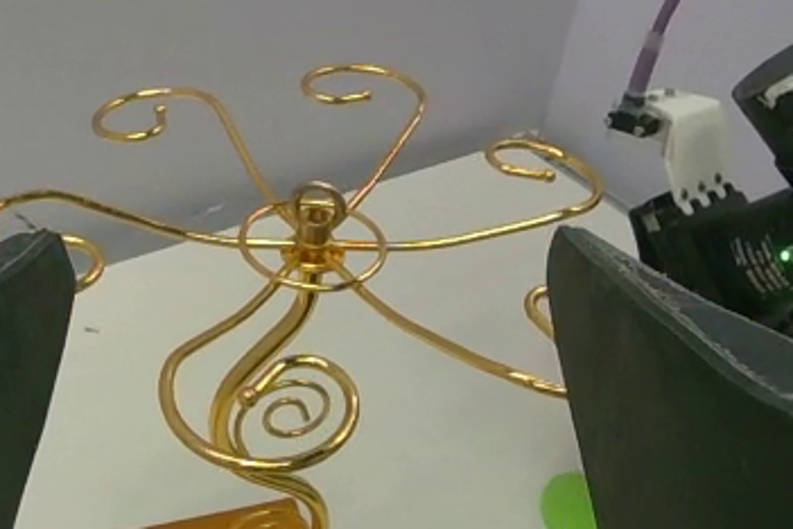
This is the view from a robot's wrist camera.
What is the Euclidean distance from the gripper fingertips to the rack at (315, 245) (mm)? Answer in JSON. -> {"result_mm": 189}
